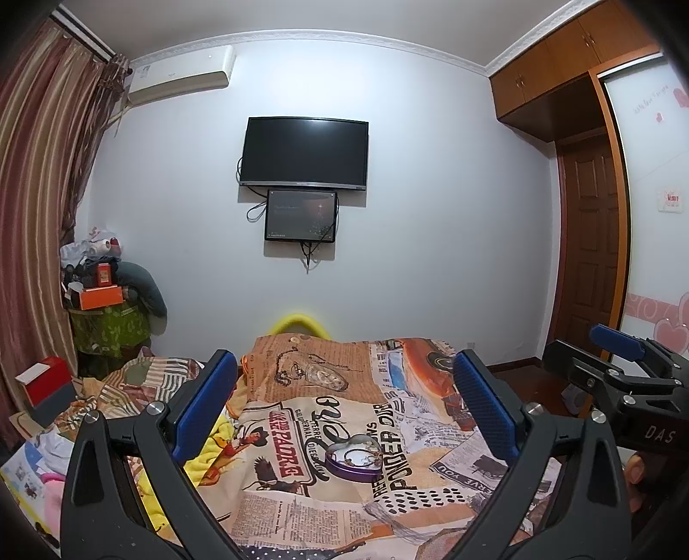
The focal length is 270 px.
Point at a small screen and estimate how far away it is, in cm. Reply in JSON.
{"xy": [300, 216], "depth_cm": 142.2}
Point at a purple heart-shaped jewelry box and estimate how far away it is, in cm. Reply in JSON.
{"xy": [354, 461], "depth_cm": 36.7}
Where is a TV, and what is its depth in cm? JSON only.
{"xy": [304, 153], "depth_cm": 138.0}
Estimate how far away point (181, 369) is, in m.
0.887
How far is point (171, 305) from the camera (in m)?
1.450
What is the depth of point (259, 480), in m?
0.307
